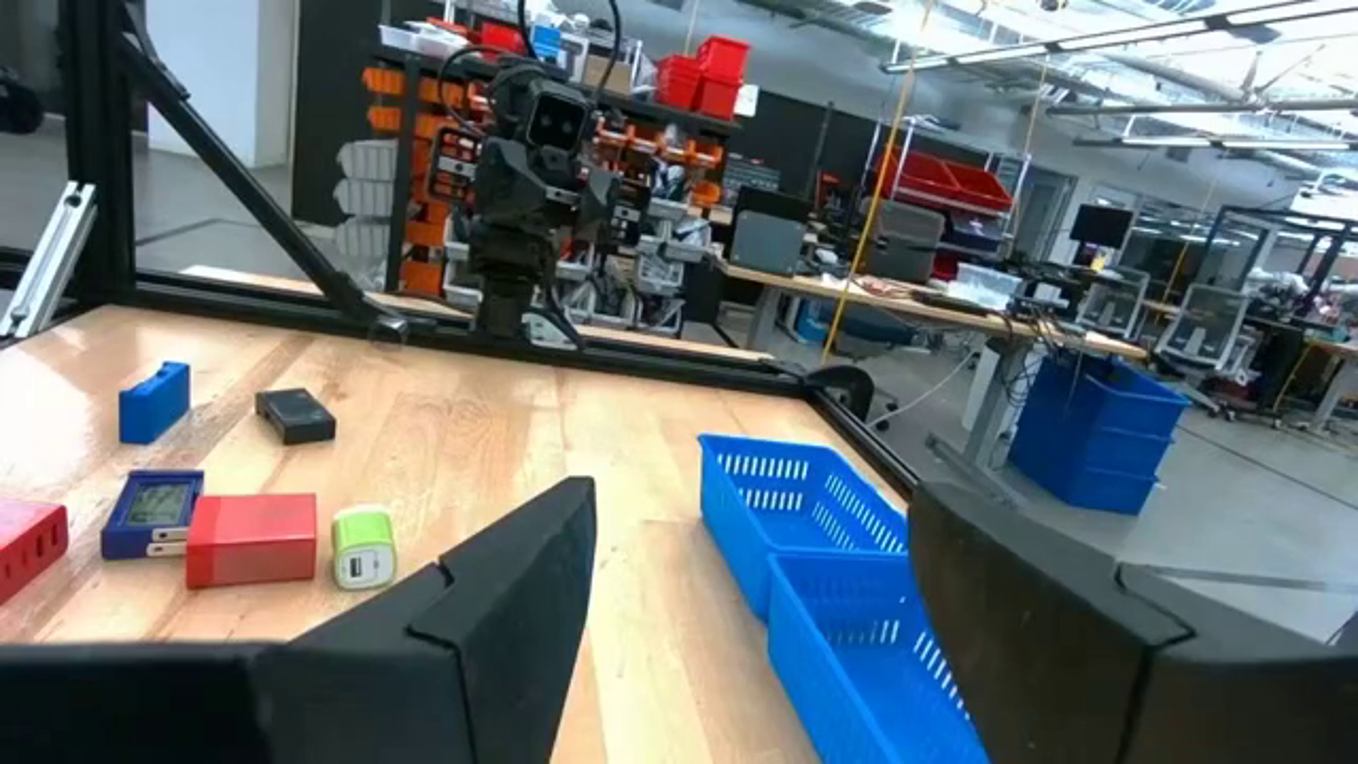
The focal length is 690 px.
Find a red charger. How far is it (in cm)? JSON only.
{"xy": [251, 531], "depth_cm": 33.7}
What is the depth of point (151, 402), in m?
0.43
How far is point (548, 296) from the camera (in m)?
0.75
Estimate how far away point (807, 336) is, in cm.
377.8
